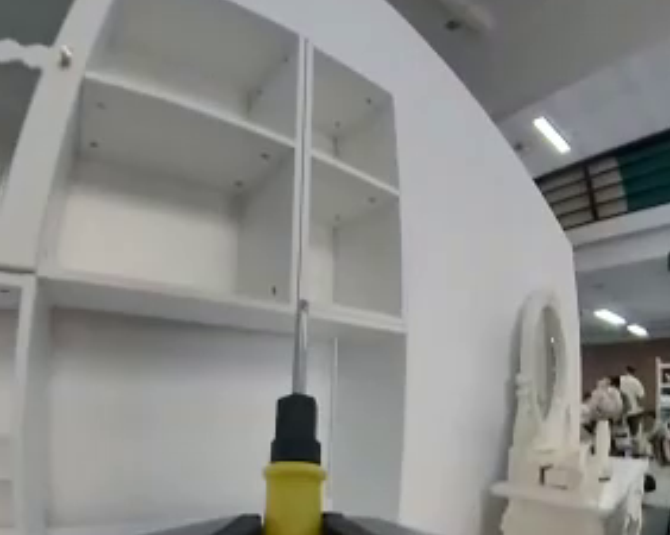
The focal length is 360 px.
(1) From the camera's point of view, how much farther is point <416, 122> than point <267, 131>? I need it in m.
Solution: Approx. 0.746m
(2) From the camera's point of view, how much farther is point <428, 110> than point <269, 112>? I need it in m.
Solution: Approx. 0.670m
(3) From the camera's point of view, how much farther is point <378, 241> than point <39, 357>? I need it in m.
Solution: Approx. 0.458m
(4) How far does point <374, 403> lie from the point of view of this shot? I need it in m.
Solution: Approx. 0.796m
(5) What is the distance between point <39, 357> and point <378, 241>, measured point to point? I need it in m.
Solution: Approx. 0.740m
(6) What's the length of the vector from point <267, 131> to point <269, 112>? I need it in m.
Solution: Approx. 0.197m
